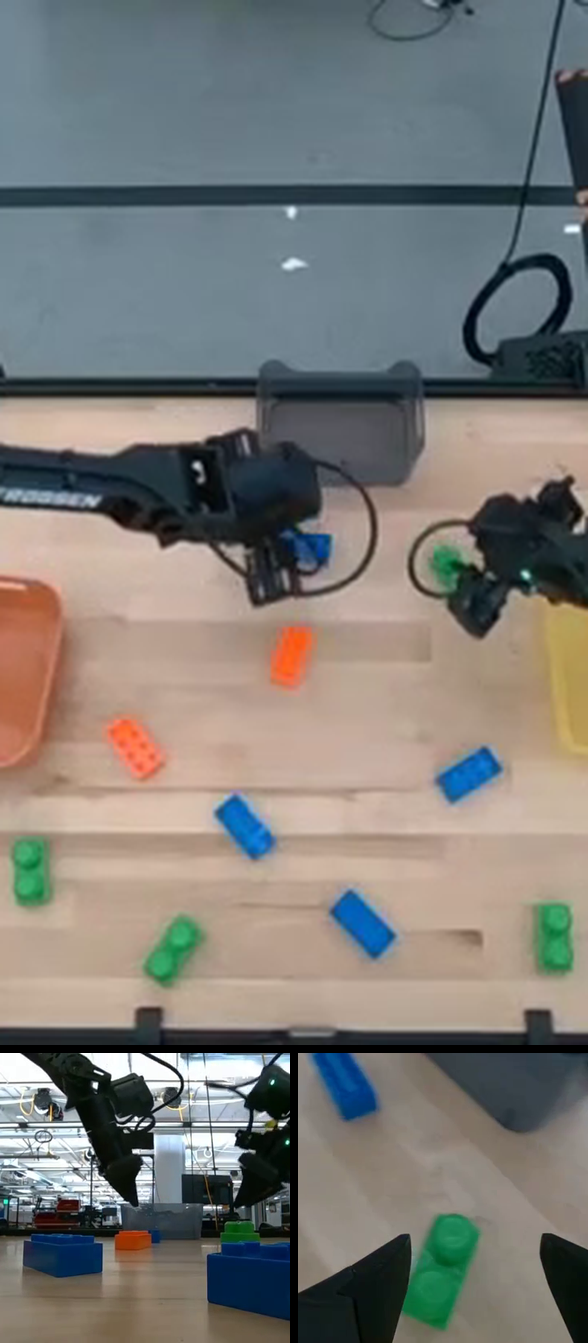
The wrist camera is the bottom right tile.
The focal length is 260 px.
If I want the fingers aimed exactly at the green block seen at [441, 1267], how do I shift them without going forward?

Left by 0.6 inches / down by 1.2 inches

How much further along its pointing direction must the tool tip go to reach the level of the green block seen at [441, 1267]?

Approximately 1.1 inches

